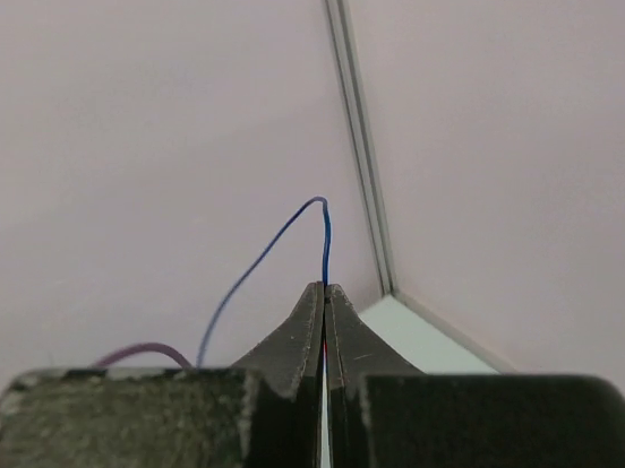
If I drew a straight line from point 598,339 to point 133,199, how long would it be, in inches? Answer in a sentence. The distance from point 598,339 to point 133,199 is 26.2 in.
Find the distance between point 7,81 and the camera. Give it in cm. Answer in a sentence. Point 7,81 has a depth from the camera of 53.9 cm.
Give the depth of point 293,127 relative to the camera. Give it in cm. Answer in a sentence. The estimated depth of point 293,127 from the camera is 74.2 cm.
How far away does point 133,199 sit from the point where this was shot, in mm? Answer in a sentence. Point 133,199 sits 657 mm from the camera.
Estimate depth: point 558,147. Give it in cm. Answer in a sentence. Point 558,147 lies at roughly 48.1 cm from the camera.
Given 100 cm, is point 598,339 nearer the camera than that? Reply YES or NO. YES
